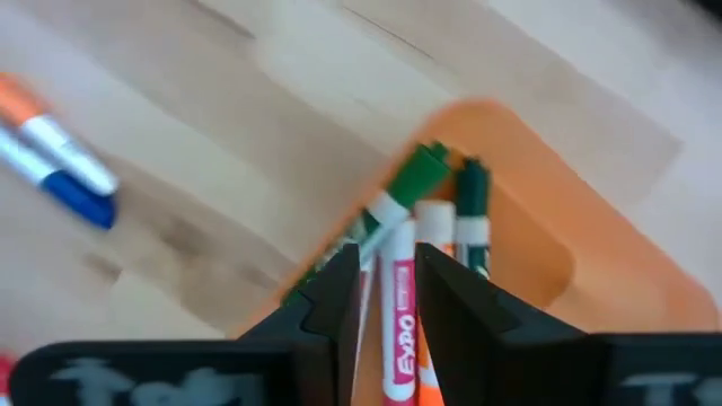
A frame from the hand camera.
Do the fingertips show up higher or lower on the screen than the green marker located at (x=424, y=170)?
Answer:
lower
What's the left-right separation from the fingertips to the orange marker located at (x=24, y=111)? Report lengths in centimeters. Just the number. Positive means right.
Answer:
-18.1
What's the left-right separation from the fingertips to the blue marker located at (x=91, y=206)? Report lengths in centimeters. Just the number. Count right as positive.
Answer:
-14.9
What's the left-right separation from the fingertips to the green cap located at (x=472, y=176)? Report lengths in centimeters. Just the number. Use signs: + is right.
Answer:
4.3
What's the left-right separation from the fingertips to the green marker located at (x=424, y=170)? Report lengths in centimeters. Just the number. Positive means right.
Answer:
1.9
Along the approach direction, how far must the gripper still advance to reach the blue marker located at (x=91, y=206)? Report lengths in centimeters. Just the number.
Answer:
8.1
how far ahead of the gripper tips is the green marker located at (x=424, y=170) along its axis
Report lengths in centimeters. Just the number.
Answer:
6.6
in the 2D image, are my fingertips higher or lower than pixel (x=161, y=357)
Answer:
higher
